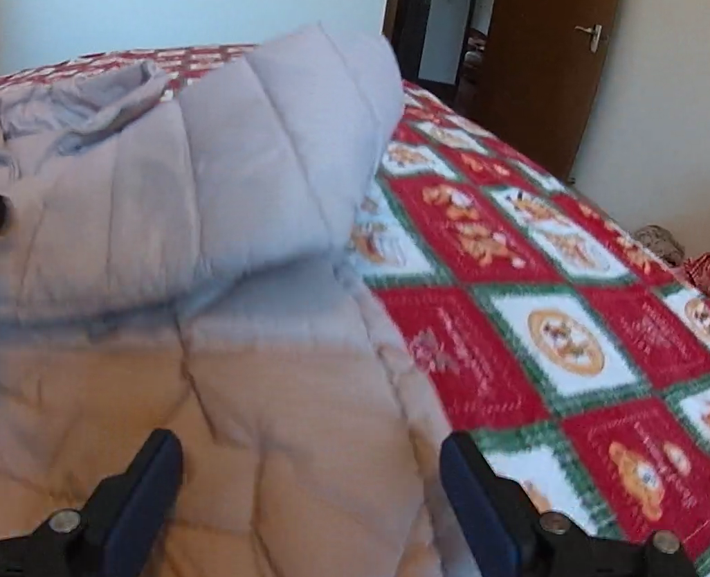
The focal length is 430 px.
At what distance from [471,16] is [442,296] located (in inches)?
175.08

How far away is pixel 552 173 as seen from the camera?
6.763 feet

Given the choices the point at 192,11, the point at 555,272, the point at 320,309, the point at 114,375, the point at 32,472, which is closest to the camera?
the point at 32,472

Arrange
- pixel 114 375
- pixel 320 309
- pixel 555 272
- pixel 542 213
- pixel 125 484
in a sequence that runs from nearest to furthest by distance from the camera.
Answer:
pixel 125 484
pixel 114 375
pixel 320 309
pixel 555 272
pixel 542 213

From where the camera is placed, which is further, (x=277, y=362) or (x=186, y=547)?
(x=277, y=362)

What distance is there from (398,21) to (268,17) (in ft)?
6.264

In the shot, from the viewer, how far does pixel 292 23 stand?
6.062 ft

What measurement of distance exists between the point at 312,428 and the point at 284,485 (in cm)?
2.2

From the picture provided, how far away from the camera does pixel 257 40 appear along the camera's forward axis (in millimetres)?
1841

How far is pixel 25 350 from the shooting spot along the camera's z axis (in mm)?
134

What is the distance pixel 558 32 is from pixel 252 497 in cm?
247.8

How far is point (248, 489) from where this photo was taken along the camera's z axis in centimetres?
10.6

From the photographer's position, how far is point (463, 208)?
13.38 inches

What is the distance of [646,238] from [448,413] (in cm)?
183.1

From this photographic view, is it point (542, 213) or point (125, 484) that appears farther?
point (542, 213)

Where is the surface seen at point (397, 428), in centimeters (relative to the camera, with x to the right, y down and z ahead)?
(1.4, 4.4, 13.0)

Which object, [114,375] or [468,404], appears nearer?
[114,375]

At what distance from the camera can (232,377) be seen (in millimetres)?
140

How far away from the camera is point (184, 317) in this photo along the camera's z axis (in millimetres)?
164

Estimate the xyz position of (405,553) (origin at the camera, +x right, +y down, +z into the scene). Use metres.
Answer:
(0.015, 0.070, 0.097)

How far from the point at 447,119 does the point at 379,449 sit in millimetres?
575

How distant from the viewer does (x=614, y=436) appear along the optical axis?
0.173 m

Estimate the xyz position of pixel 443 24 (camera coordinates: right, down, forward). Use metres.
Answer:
(0.914, -2.553, 3.480)
